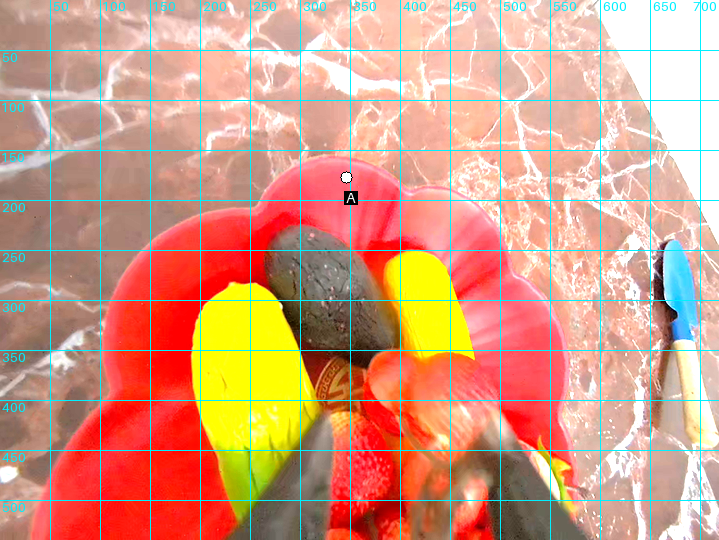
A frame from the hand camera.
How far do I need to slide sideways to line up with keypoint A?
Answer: 3.4 centimetres left
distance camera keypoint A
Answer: 19.4 centimetres
